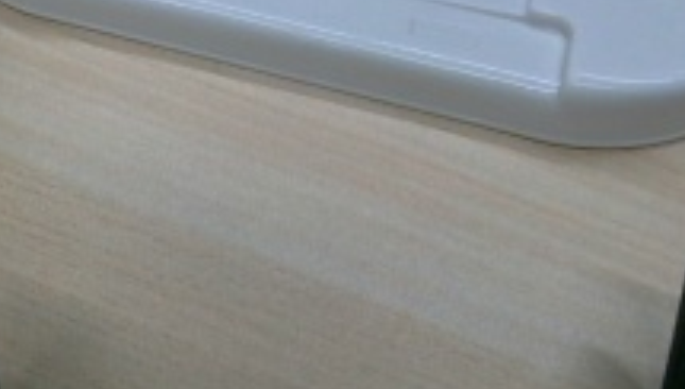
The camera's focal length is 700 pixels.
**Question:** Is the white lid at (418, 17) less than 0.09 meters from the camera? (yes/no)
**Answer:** No.

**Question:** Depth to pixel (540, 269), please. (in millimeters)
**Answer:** The camera is 110 millimeters from pixel (540, 269).

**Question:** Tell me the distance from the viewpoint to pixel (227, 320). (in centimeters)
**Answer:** 10.1 centimeters or so.

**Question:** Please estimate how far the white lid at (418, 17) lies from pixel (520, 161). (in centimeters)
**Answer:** It's about 3.0 centimeters.

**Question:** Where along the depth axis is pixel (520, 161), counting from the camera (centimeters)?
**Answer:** It's 12.1 centimeters away.

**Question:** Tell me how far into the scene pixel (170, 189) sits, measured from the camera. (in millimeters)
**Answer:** 111 millimeters or so.

